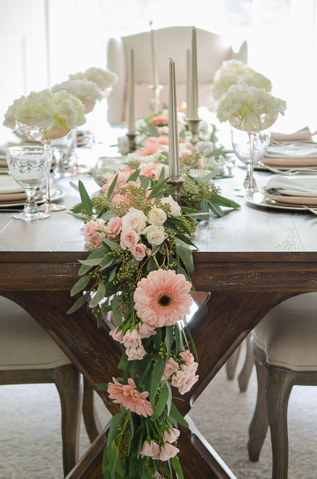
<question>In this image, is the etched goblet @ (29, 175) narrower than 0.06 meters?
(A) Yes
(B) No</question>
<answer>(B)</answer>
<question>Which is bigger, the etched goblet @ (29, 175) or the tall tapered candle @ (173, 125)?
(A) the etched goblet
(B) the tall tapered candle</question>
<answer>(B)</answer>
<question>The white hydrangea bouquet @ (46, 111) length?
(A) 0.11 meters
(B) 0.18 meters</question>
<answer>(B)</answer>
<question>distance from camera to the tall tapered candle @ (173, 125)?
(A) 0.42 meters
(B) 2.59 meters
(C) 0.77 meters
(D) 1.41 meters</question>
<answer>(D)</answer>
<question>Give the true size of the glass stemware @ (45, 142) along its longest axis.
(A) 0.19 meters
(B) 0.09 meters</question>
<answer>(A)</answer>
